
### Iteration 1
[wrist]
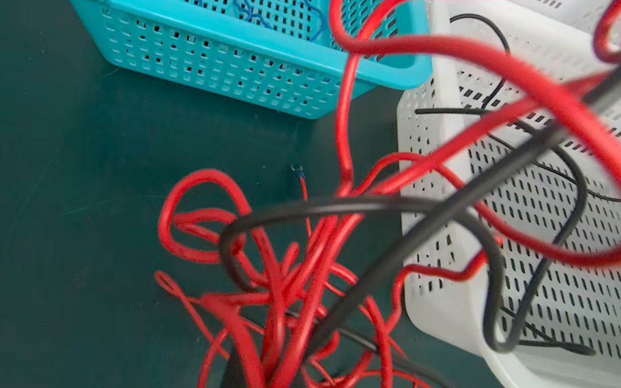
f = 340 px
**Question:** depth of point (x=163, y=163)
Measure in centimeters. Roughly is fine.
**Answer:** 24 cm

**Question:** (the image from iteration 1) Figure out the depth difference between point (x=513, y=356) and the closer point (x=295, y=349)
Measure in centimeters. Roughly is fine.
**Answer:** 9 cm

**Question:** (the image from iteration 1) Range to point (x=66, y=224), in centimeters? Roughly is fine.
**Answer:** 20 cm


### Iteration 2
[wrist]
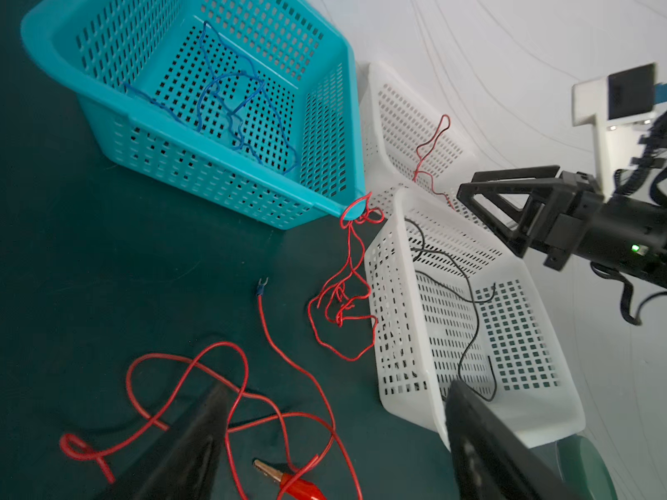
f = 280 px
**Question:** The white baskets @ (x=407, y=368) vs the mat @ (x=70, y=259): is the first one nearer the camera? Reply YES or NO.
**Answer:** NO

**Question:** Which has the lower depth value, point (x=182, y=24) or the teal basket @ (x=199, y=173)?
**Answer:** The teal basket @ (x=199, y=173)

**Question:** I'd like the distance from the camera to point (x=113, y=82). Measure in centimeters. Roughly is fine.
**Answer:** 25 cm


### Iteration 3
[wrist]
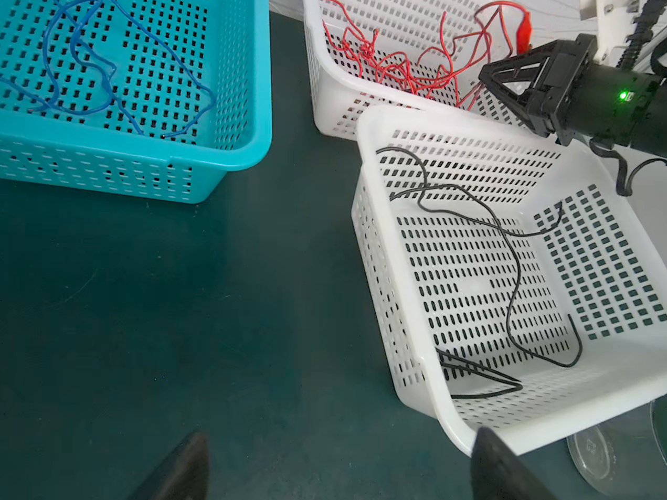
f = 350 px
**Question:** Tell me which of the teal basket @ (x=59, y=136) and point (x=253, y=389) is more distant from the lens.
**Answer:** Point (x=253, y=389)

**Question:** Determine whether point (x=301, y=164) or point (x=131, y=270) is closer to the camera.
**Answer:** Point (x=131, y=270)

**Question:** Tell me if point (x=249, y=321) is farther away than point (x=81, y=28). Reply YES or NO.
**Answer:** NO

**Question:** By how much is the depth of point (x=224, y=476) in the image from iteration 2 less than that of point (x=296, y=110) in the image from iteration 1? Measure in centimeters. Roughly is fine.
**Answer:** 7 cm

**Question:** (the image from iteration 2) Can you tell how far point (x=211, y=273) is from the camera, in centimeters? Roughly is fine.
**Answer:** 27 cm

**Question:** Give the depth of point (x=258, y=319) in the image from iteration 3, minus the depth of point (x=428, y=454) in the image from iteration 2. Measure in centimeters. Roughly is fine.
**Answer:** -4 cm

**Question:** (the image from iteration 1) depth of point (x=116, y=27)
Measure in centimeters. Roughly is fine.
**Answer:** 20 cm

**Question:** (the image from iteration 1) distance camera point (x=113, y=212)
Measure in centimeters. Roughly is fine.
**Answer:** 22 cm

